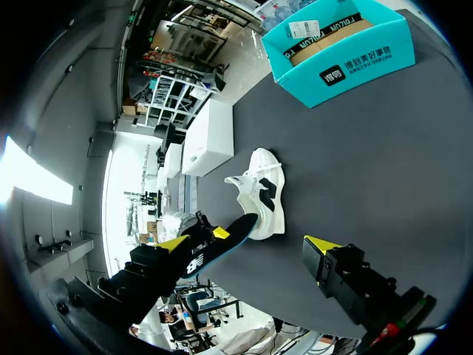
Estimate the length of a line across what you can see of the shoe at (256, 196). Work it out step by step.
Physical span ≈ 14.0 cm
Edges: (240, 204), (283, 184)
Apparent span = √((283 - 240)² + (204 - 184)²) = 47 px
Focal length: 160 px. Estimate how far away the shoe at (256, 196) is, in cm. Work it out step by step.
Depth = focal length × physical span / apparent span = 160 × 14.0 / 47 = 47.7 cm
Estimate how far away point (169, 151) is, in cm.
157.7
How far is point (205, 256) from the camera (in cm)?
31.2
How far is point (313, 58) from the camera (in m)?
0.226
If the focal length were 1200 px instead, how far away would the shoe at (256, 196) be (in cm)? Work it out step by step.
Depth = focal length × physical span / apparent span = 1200 × 14.0 / 47 = 357.4 cm
